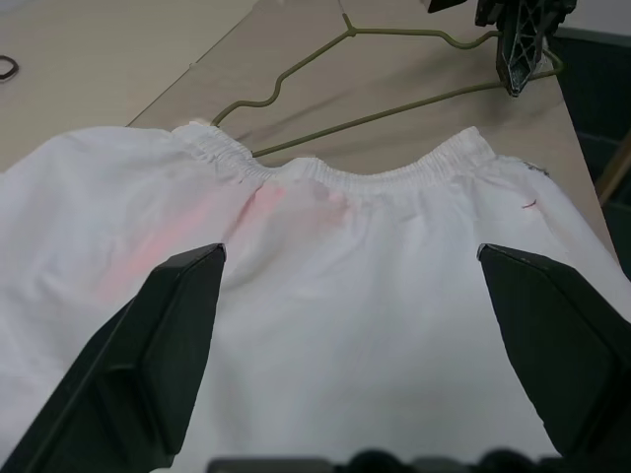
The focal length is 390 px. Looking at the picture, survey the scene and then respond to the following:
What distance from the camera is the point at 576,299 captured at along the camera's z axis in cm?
7.1

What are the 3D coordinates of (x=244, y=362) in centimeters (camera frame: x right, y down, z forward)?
(-3.3, 5.7, 18.1)

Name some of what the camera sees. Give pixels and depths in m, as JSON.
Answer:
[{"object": "bunched waistband", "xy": [394, 172], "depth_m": 0.268}]

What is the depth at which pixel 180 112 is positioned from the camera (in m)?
0.37

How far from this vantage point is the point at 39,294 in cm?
21.7

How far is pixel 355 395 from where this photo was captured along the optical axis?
17.2 centimetres

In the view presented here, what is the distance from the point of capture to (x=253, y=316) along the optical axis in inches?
7.76

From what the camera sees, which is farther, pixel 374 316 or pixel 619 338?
pixel 374 316

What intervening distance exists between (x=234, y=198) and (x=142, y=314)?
0.20m

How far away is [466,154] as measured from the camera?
0.825 feet

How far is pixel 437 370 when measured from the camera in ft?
0.58

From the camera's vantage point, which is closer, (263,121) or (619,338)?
(619,338)

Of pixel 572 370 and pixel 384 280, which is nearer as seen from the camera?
pixel 572 370

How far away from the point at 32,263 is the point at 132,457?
0.735 feet

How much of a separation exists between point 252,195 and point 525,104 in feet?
0.84

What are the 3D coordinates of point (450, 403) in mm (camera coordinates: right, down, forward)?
(59, 71, 168)

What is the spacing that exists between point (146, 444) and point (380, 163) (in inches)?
10.14

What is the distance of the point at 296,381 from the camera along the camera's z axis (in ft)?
0.58
